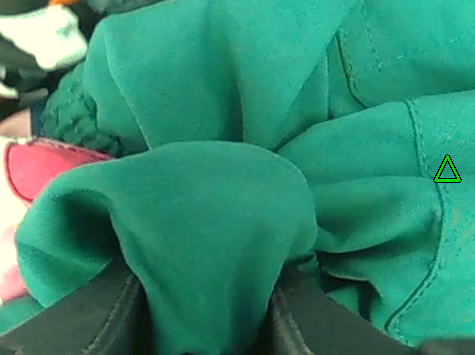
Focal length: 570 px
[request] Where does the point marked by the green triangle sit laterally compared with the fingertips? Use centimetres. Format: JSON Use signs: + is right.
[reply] {"right_cm": 6}
